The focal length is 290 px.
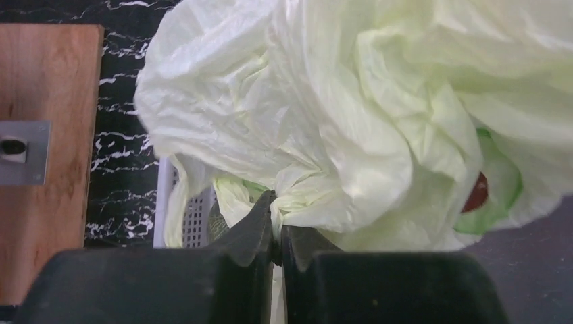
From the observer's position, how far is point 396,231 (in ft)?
0.413

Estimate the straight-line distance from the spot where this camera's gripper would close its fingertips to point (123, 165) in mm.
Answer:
397

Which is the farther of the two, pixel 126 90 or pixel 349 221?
pixel 126 90

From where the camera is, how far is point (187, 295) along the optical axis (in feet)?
0.100

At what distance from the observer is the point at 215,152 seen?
0.460 ft

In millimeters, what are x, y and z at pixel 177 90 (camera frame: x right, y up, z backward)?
(-51, 36, -142)

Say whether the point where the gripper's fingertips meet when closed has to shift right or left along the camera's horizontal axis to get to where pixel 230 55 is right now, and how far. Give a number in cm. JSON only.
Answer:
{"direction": "left", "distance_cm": 2.1}

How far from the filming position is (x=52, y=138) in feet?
1.479

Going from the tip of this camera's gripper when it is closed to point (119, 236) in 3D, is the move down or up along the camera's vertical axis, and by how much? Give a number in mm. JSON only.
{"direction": "down", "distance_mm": 92}

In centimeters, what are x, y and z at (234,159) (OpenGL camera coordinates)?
(-2.2, 0.2, -13.9)

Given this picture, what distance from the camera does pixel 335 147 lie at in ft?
0.357

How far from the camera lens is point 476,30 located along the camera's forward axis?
105 millimetres

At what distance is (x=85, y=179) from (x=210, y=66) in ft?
1.356

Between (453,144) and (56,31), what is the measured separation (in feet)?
2.008

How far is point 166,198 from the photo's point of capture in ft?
1.141

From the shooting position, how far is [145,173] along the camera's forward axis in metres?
0.459

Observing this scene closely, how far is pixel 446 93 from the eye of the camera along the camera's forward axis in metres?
0.113

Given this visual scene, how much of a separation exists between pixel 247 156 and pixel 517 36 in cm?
11.3

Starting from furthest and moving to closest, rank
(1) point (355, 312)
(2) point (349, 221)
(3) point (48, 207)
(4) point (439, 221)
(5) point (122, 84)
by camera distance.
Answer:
(5) point (122, 84)
(3) point (48, 207)
(4) point (439, 221)
(2) point (349, 221)
(1) point (355, 312)

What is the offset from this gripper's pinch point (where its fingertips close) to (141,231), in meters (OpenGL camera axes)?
(-0.211, -0.084, -0.295)

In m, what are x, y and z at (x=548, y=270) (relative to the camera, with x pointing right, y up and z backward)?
(0.421, -0.167, -0.455)

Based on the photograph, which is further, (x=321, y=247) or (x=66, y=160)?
(x=66, y=160)

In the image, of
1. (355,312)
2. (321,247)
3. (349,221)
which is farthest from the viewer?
(349,221)

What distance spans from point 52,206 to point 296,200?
47.7 centimetres

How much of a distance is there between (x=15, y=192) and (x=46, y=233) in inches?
3.20

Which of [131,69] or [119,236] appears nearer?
[119,236]

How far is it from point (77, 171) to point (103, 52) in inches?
8.05
